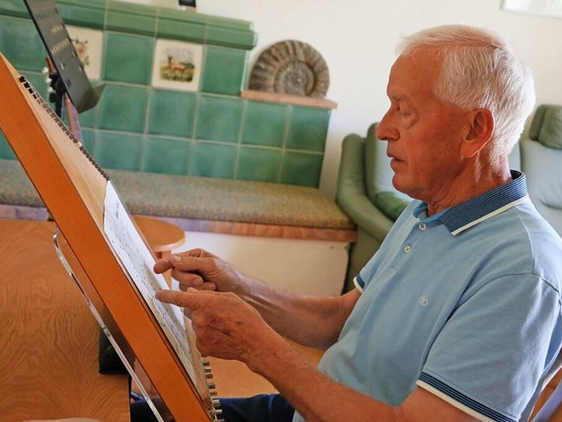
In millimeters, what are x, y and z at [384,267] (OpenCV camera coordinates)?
(195, 106, 1281)

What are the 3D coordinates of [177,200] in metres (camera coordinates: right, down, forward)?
(-0.45, -0.05, 2.97)

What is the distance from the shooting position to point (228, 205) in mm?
3021

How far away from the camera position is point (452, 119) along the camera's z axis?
1.10m

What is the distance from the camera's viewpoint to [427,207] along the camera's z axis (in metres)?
1.26

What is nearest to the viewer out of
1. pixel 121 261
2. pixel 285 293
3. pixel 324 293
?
pixel 121 261

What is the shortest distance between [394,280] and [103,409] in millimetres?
538

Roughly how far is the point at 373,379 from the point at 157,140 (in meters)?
2.40

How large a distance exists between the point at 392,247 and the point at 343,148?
83.9 inches

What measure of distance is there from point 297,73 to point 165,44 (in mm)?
678

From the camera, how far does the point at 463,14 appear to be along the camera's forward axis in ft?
11.8

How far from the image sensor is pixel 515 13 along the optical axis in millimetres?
3656

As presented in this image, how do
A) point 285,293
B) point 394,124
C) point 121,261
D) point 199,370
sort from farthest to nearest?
point 285,293 → point 394,124 → point 199,370 → point 121,261

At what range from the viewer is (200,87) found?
10.8ft

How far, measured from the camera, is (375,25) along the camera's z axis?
3.52m

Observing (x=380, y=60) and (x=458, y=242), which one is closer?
(x=458, y=242)

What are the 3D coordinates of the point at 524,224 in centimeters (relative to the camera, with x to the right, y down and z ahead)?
(38, 2, 105)

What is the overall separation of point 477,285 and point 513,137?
0.29 m

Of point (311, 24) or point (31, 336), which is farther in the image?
point (311, 24)

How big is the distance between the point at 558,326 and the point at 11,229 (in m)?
1.20

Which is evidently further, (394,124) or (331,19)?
(331,19)

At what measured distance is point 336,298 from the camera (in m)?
1.42

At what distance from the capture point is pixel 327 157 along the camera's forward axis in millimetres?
3641
